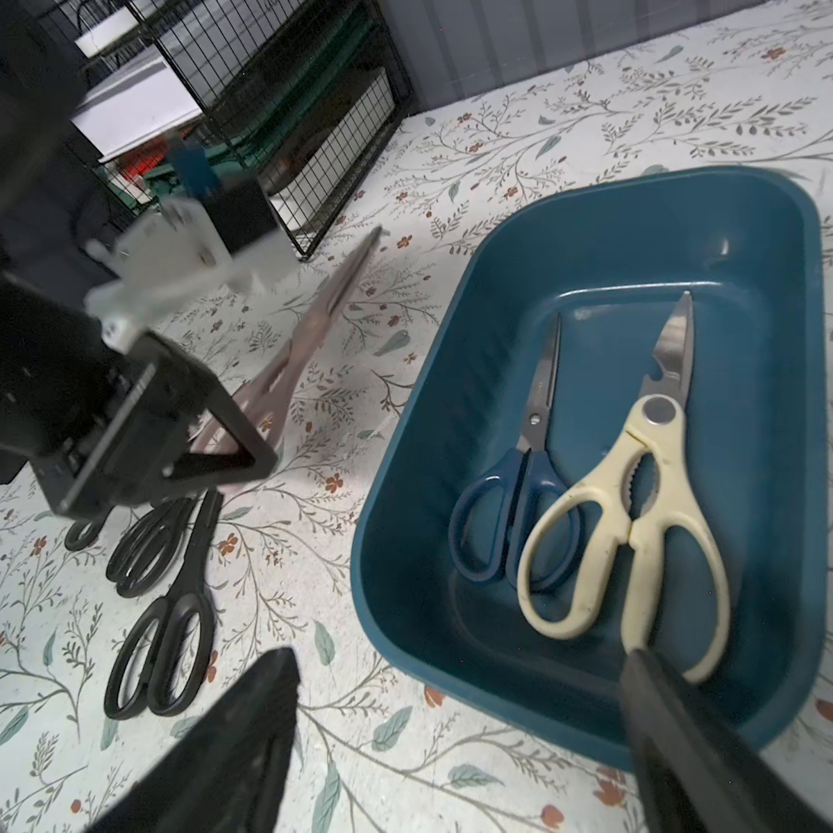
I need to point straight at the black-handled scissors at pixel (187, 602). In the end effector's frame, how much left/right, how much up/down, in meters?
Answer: Left: 0.186 m, down: 0.158 m.
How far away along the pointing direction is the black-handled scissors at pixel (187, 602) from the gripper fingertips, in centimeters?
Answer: 15.9 cm.
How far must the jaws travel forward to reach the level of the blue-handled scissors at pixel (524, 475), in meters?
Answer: 0.149 m.
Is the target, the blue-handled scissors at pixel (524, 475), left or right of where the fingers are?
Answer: Right.
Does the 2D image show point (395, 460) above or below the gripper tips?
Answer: Above.
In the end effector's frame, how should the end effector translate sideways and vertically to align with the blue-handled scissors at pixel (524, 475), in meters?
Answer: Right: 0.030 m, down: 0.056 m.
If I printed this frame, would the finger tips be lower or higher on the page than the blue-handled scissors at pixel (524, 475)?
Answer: Lower.
